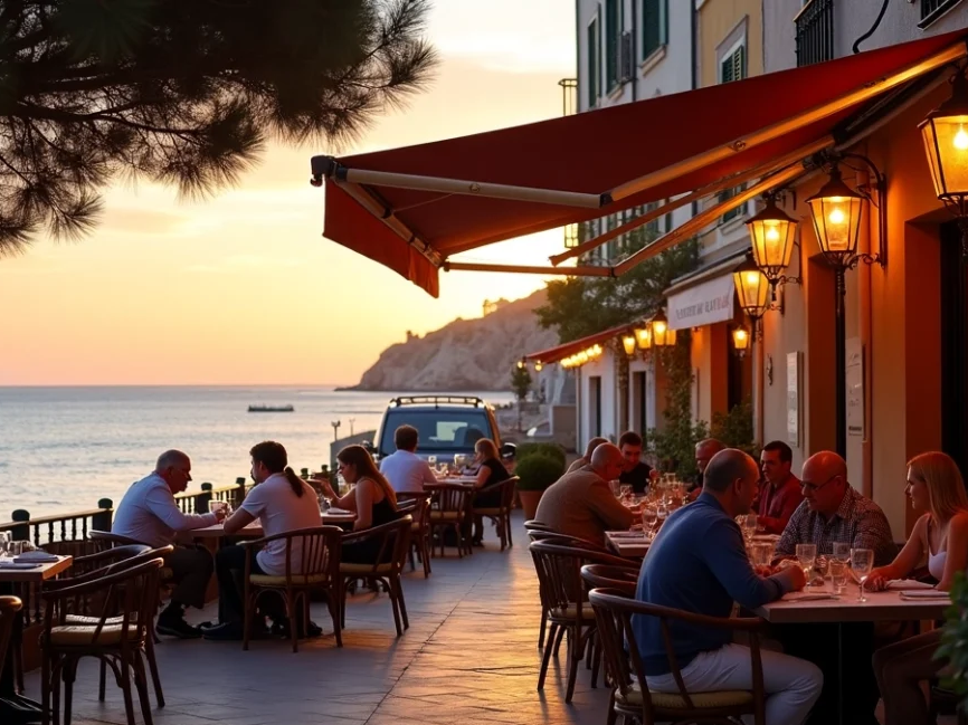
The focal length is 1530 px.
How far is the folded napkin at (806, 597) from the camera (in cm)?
596.1
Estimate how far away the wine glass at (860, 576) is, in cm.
642.2
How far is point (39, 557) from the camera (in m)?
8.45
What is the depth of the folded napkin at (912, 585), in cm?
631.1
